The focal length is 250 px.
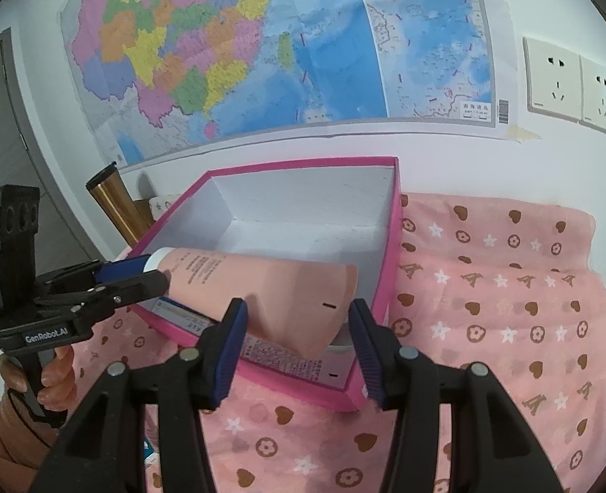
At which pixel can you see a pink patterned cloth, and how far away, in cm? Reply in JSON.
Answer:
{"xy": [492, 313], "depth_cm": 20.5}

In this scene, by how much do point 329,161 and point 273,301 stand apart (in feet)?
0.71

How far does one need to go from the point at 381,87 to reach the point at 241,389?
352 mm

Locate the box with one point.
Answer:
(393, 238)

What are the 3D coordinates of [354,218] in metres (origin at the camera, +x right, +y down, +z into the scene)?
(0.070, -0.038, 0.339)

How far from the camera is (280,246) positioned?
1.186ft

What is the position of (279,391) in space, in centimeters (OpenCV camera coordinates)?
(-2.0, 13.0, 20.1)

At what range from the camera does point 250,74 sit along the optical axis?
0.894 ft

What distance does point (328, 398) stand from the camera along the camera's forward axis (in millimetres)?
143

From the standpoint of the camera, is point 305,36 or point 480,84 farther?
point 305,36

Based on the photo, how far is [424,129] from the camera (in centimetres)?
24.5

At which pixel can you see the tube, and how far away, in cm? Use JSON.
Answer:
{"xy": [281, 296], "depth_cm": 12.3}

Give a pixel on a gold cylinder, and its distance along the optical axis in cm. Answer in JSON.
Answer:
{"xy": [116, 201], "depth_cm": 41.9}

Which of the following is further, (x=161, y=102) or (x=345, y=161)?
(x=161, y=102)

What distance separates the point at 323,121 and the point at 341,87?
0.05 metres

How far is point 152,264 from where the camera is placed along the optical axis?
0.18 metres

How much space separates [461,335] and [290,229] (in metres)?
0.27

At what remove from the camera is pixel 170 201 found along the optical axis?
496 millimetres

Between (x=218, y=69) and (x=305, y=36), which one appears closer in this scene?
(x=305, y=36)

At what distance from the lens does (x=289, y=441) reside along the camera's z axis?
0.570ft

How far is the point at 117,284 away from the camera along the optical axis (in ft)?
0.43
